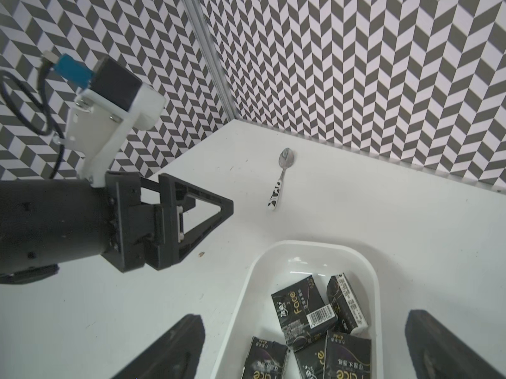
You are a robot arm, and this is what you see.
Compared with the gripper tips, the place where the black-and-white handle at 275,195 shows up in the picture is higher.
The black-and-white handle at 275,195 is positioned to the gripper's left.
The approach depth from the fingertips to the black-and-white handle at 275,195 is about 33.5 cm.
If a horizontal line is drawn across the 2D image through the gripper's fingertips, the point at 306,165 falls above it.
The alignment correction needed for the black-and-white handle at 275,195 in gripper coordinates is 2.5 cm to the left and 11.0 cm down.
